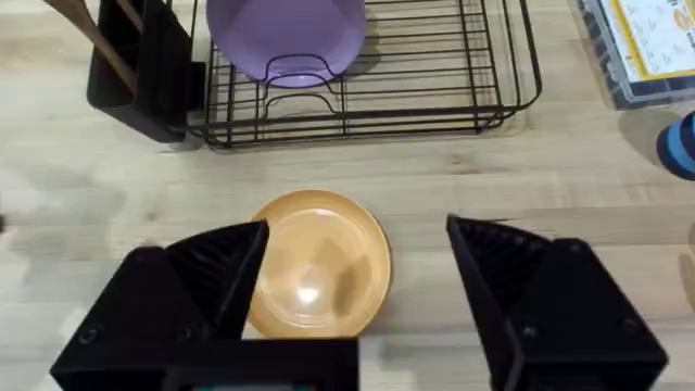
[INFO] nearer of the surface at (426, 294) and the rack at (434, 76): surface at (426, 294)
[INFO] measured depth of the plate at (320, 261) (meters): 0.46
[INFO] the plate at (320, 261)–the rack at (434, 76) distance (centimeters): 28
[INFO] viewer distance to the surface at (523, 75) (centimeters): 52
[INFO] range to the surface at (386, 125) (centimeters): 50
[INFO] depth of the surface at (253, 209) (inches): 19
